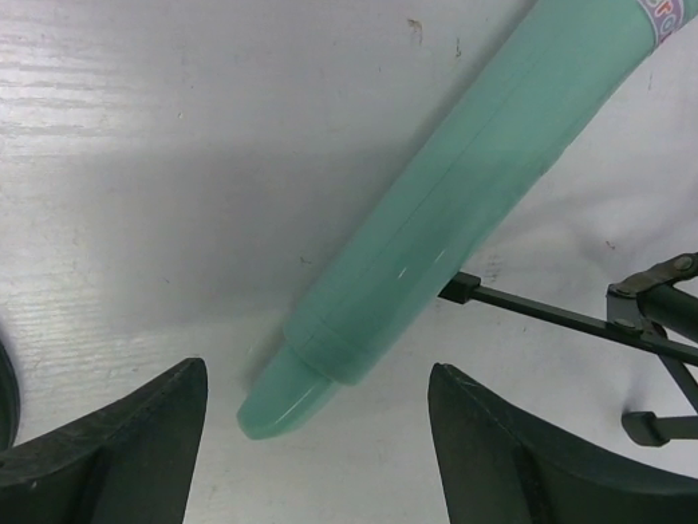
Operator: If the jaws kept going straight ahead, would they pass within 4 cm of the tripod leg? Write 1 for yes and 0 for no.
Robot: 0
Operator: Q: how far are the fingertips from the mint green microphone?
Robot: Something like 6.2 cm.
Operator: The tripod leg: still ahead of the fingertips after they advance 4 cm in the direction they face? Write 1 for yes and 0 for no.
Robot: 0
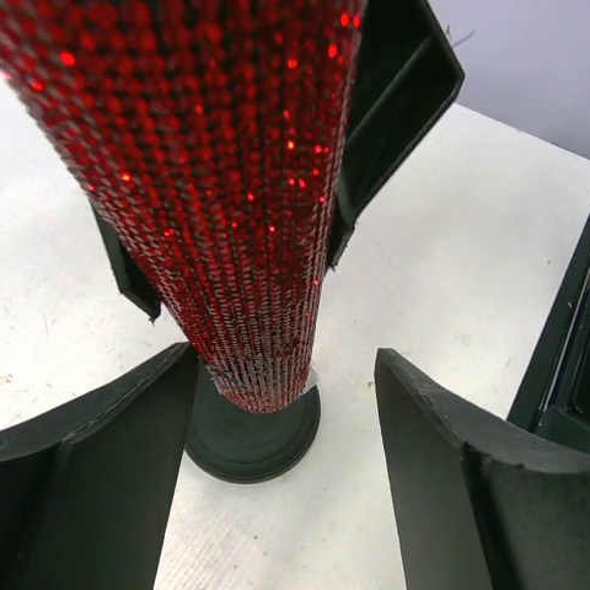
Operator: Q: how far are the fingertips from the black base rail at (x=580, y=273)?
Robot: Something like 44.7 cm.
